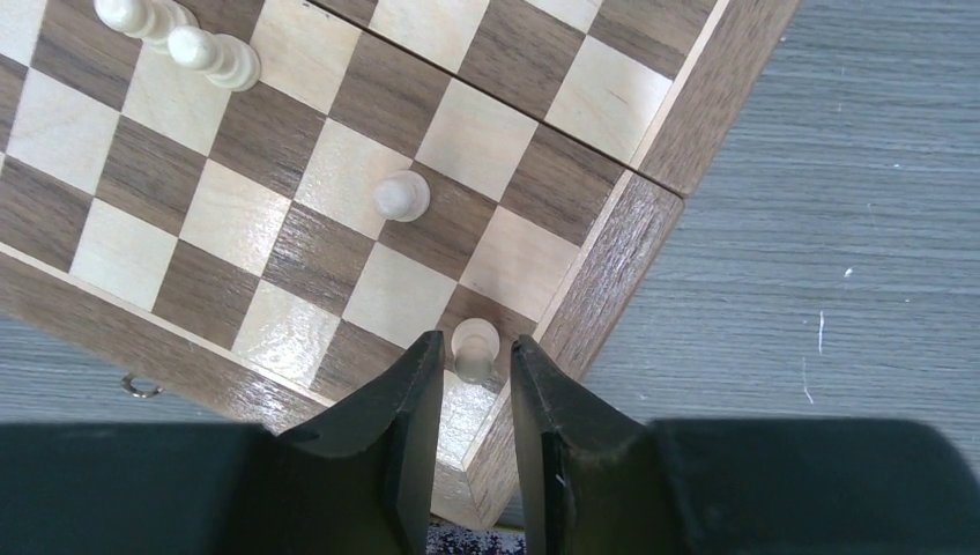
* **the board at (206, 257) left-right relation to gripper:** left
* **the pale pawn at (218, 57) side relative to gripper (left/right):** left
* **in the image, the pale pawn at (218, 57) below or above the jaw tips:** above
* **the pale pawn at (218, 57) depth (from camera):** 0.137 m
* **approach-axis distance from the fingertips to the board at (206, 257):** 0.034 m
